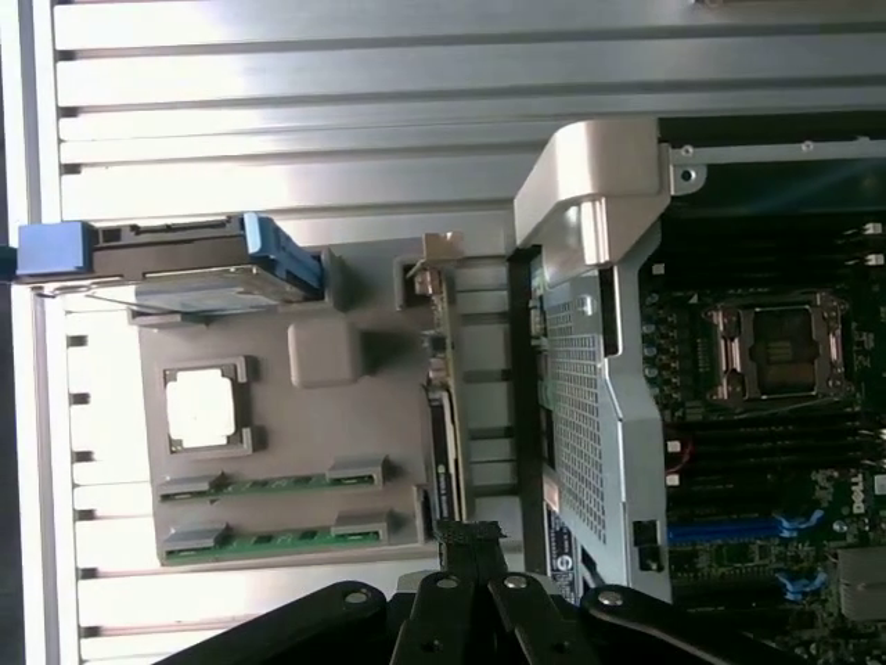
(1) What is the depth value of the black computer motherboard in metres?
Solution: 0.363 meters.
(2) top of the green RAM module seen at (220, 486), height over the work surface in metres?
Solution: 0.031 meters.
